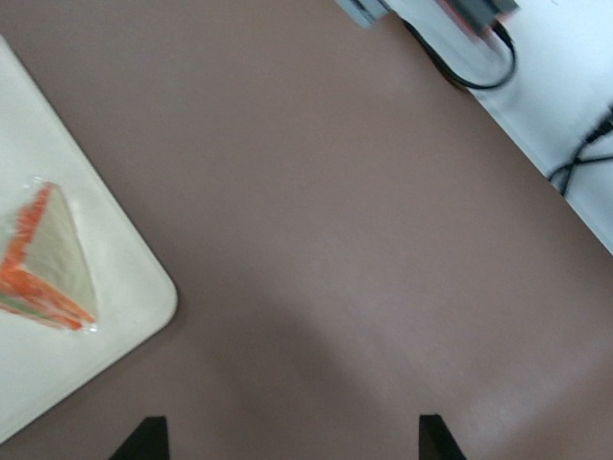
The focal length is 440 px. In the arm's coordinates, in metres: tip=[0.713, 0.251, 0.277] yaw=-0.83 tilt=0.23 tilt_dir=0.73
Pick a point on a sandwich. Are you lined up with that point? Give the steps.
Sandwich: at (34, 265)
Where the gripper would land: (316, 351)
Gap right in the image ≈ -0.231 m
Gap up in the image ≈ 0.080 m
Image right, in the arm's axes = (cos(yaw), sin(yaw)) = (cos(-0.83), sin(-0.83)) = (0.675, -0.738)
Image up, in the arm's axes = (-sin(yaw), cos(yaw)) = (0.738, 0.675)
Move = gap right * image right + gap up * image up = -0.231 * (0.675, -0.738) + 0.080 * (0.738, 0.675) = (-0.097, 0.224) m
Goal = tip + move = (0.713, 0.251) + (-0.097, 0.224) = (0.616, 0.475) m
Distance to move = sqrt((-0.097)^2 + 0.224^2) = 0.244 m
Lined up (within 0.02 m)? 0.244 >= 0.02, so no
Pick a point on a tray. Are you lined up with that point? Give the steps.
Tray: at (3, 372)
Where the gripper would land: (316, 351)
Gap right in the image ≈ -0.311 m
Gap up in the image ≈ -0.016 m
Image right, in the arm's axes = (cos(yaw), sin(yaw)) = (cos(-0.83), sin(-0.83)) = (0.675, -0.738)
Image up, in the arm's axes = (-sin(yaw), cos(yaw)) = (0.738, 0.675)
Move = gap right * image right + gap up * image up = -0.311 * (0.675, -0.738) + (-0.016) * (0.738, 0.675) = (-0.222, 0.219) m
Goal = tip + move = (0.713, 0.251) + (-0.222, 0.219) = (0.491, 0.470) m
Distance to move = sqrt((-0.222)^2 + 0.219^2) = 0.312 m
Lined up (within 0.02 m)? 0.312 >= 0.02, so no
